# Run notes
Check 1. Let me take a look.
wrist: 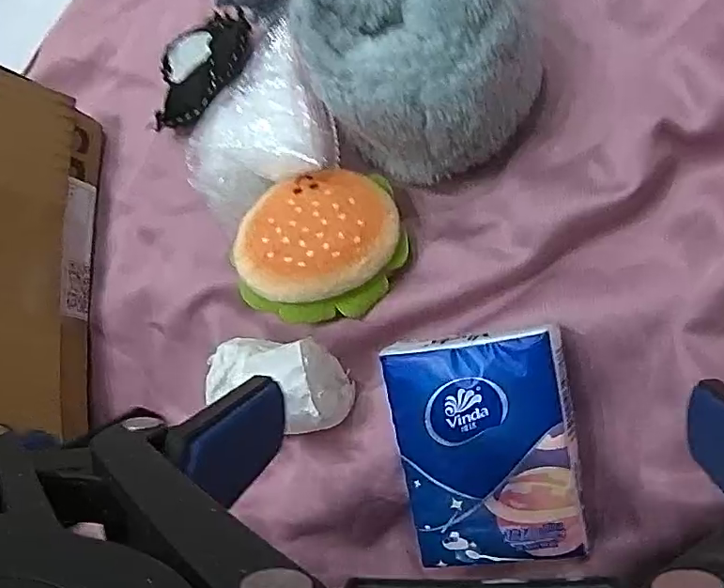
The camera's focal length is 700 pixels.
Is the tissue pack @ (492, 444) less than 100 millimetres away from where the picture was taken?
No.
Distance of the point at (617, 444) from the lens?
Looks like 183 millimetres.
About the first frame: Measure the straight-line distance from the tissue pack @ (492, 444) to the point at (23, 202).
Straight line: 241 millimetres.
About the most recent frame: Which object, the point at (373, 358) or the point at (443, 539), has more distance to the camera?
The point at (373, 358), it's more distant.
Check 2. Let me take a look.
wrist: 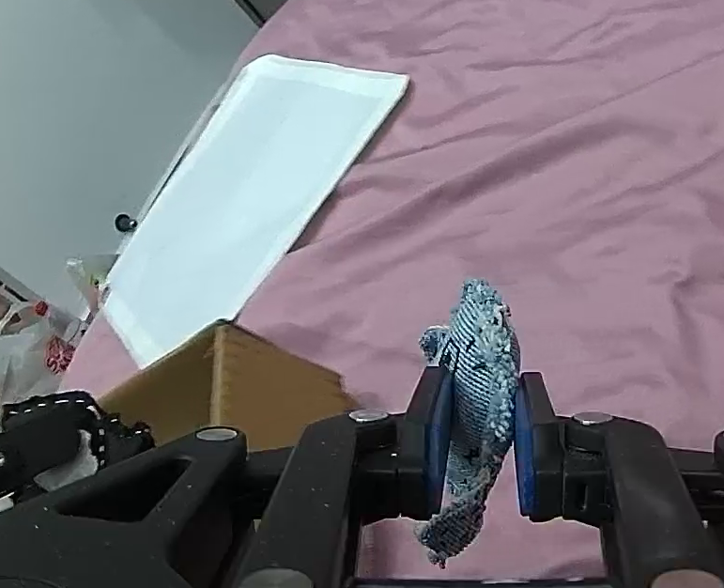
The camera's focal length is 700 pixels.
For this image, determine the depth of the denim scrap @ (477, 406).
130 millimetres.
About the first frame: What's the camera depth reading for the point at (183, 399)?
Maybe 279 millimetres.
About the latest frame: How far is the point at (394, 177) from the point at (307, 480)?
Roughly 391 millimetres in a straight line.
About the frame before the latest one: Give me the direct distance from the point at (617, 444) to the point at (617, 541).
Straight line: 28 millimetres.
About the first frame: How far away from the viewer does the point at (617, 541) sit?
Maybe 180 millimetres.
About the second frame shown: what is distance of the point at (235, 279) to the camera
512 millimetres, roughly.
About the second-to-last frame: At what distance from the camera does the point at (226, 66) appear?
Close to 291 millimetres.
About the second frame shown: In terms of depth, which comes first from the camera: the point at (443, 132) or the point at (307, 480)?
I'd say the point at (307, 480).
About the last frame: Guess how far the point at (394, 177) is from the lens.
Its depth is about 459 millimetres.
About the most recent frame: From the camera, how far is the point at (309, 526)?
About 72 millimetres.
